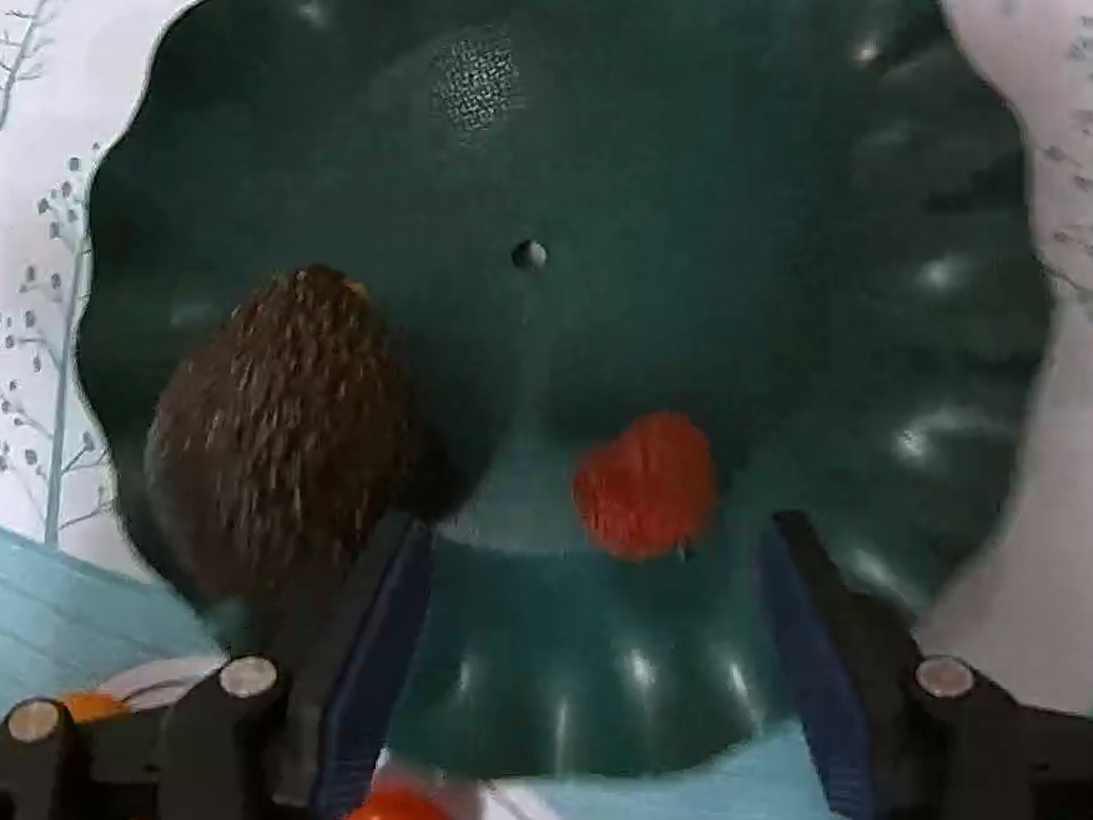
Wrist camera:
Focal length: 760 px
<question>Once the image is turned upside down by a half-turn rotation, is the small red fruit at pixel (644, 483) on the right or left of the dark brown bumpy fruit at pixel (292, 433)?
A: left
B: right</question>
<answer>A</answer>
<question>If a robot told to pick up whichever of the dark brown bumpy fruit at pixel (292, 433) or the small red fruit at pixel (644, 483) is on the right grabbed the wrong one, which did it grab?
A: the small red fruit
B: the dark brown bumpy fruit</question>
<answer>B</answer>
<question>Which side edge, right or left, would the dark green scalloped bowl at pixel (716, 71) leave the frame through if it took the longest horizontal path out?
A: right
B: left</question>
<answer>B</answer>
